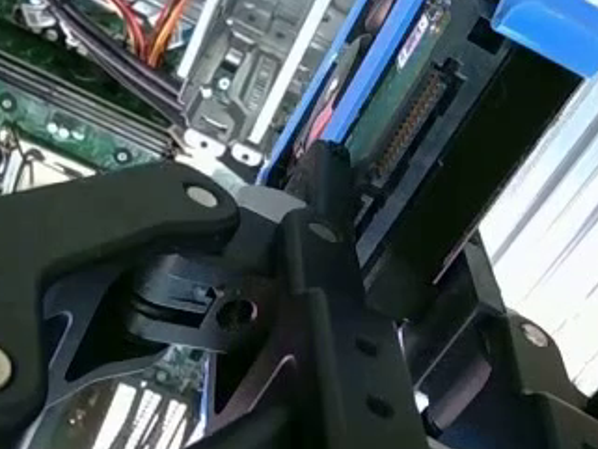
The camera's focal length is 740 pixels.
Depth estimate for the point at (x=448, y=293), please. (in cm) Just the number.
13.5

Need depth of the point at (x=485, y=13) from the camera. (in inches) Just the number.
5.0

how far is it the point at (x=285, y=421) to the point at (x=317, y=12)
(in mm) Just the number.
234

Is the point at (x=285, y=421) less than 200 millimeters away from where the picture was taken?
yes

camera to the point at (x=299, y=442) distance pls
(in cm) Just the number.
8.1

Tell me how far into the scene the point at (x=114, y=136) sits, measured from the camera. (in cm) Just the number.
46.7

